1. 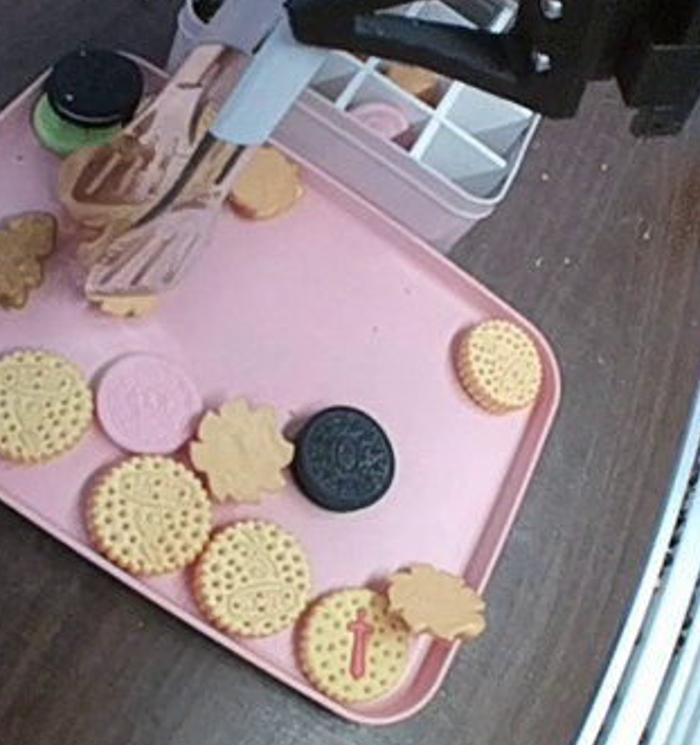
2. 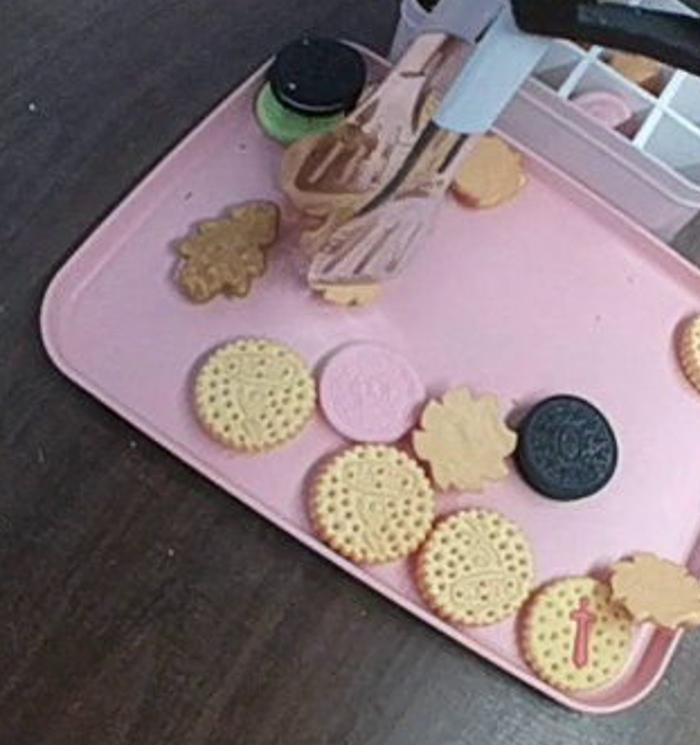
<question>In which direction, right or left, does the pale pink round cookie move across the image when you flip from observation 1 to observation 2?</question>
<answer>right</answer>
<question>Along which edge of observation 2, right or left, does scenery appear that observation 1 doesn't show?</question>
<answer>left</answer>
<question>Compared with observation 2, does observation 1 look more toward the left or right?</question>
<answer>right</answer>
